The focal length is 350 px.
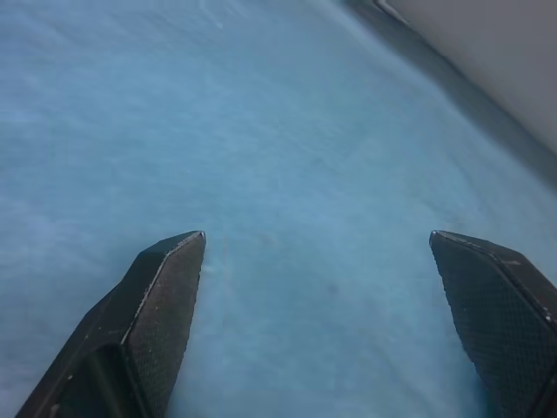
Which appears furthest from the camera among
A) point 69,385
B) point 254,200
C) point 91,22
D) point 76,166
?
point 91,22

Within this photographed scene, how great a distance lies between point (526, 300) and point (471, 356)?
25 mm

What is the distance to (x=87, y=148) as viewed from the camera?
0.388 feet

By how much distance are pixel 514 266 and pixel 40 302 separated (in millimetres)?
111

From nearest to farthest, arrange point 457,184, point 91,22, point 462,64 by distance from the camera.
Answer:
1. point 91,22
2. point 457,184
3. point 462,64

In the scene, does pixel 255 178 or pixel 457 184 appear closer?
pixel 255 178

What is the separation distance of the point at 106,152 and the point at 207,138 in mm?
45

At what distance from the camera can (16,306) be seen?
0.082m

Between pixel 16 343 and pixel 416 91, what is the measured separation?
1.188 ft

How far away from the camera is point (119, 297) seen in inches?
2.55

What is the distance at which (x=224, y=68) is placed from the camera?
0.648 feet

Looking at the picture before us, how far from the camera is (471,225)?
0.234m

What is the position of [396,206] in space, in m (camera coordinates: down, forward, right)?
(-0.003, 0.198, 0.068)

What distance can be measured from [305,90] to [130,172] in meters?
0.148

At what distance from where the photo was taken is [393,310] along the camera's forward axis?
144 millimetres

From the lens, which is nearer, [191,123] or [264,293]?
[264,293]

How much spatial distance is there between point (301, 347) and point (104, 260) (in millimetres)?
68

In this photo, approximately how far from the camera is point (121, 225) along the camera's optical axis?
10.7 centimetres

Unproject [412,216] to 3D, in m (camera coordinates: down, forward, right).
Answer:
(0.003, 0.201, 0.080)

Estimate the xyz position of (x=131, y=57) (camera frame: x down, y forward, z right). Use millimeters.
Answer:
(-74, 162, -70)

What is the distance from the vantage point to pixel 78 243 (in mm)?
98

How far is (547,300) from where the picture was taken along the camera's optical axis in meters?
0.062

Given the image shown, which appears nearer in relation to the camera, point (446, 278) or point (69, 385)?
point (69, 385)
